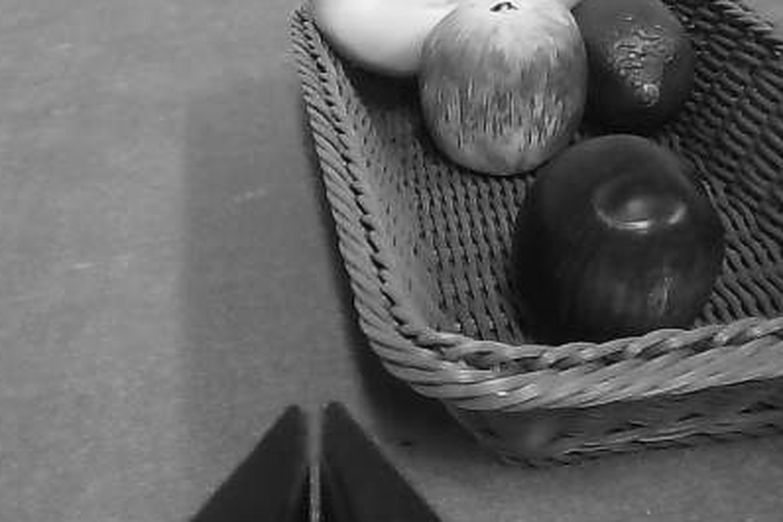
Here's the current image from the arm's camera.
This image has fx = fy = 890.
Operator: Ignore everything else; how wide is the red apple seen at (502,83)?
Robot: 6.6 centimetres
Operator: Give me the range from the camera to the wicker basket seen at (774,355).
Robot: 20.9 centimetres
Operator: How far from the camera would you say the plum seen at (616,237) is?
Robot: 25.7 centimetres
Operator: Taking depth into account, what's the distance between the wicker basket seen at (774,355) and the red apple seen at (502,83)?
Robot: 16.2 centimetres
